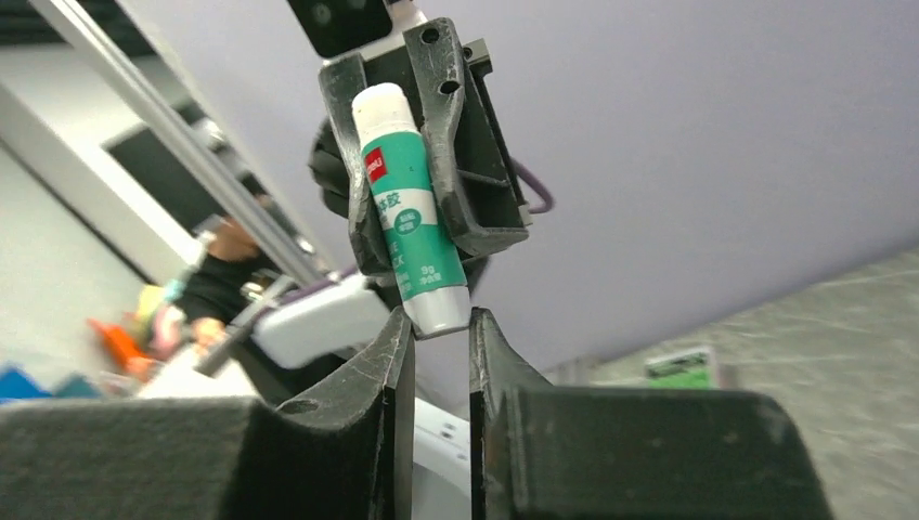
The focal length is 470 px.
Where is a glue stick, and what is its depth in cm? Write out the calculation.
Location: (423, 249)
Opposite edges: (374, 85), (446, 333)
Span in the image = √((446 − 374)² + (333 − 85)²) = 258 px
Actual span ≈ 7.7 cm
Distance from the camera = focal length × actual span ÷ span in the image = 470 × 7.7 ÷ 258 = 14.0 cm
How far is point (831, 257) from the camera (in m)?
0.62
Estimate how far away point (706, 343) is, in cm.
65.7
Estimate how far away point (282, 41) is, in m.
0.65
